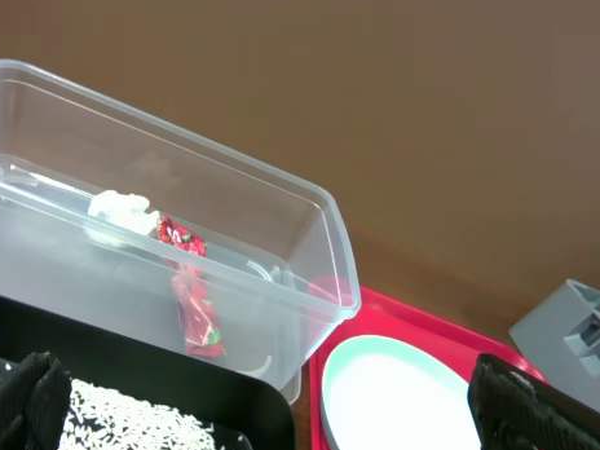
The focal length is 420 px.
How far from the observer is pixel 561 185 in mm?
637

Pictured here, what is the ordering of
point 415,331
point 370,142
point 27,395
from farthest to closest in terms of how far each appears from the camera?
point 370,142, point 415,331, point 27,395

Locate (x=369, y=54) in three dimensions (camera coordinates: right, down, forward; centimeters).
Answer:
(8.7, -21.6, 54.0)

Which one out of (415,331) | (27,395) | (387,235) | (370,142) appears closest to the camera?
(27,395)

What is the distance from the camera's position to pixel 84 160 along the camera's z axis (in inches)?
15.03

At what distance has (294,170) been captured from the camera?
610 millimetres

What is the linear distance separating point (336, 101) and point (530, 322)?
0.384 meters

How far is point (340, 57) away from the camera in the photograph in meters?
0.540

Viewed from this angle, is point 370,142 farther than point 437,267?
No

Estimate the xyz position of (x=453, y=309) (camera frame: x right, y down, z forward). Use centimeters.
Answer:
(20.1, 11.2, 56.8)

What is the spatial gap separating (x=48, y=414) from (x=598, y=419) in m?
0.101

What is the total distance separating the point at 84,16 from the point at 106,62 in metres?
0.058

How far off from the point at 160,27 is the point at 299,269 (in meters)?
0.354

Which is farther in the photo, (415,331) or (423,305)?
(423,305)

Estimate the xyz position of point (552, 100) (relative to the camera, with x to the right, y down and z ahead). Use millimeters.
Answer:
(334, -165, 577)

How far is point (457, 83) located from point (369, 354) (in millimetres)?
378

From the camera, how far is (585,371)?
47.3cm

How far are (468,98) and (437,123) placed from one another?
48mm

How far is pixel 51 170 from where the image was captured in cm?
38.5

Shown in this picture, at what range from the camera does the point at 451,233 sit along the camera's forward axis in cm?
67.0

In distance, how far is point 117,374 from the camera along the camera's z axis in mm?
246

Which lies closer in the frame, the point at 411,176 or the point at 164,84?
the point at 164,84

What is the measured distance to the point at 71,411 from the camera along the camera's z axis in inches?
8.94
